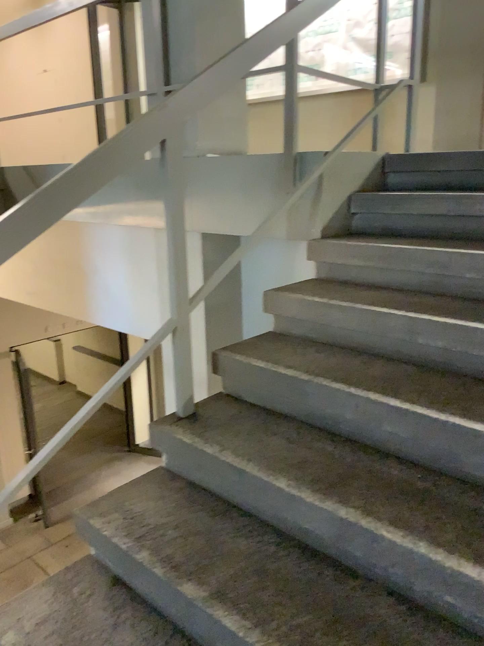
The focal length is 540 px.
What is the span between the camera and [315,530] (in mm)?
1300

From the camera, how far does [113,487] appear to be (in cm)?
167

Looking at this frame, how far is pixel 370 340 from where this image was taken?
1.75m

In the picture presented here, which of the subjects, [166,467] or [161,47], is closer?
[166,467]

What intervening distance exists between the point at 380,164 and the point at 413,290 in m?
0.76

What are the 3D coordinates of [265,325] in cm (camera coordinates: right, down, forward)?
(13, 5, 300)

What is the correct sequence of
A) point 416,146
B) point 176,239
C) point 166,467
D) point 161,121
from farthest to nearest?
1. point 416,146
2. point 166,467
3. point 176,239
4. point 161,121

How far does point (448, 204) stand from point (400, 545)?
57.3 inches

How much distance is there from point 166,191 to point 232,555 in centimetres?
101

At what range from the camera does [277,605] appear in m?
1.17

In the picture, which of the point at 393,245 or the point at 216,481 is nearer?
the point at 216,481

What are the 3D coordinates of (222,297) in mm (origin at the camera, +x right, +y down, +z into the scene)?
(-104, -99, 2922)

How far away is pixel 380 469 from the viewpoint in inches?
54.5

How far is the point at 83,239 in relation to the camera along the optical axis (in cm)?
394

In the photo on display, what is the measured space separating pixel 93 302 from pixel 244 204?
1.99m

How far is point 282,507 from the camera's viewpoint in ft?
4.39

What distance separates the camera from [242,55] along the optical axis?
1661 mm

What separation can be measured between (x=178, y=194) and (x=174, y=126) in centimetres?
20

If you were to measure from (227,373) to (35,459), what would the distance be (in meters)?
0.67

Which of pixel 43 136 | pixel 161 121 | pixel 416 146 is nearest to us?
pixel 161 121

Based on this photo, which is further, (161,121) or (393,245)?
(393,245)

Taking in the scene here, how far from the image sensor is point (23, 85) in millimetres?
3646

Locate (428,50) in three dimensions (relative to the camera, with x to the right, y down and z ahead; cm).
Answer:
(85, -121, 244)
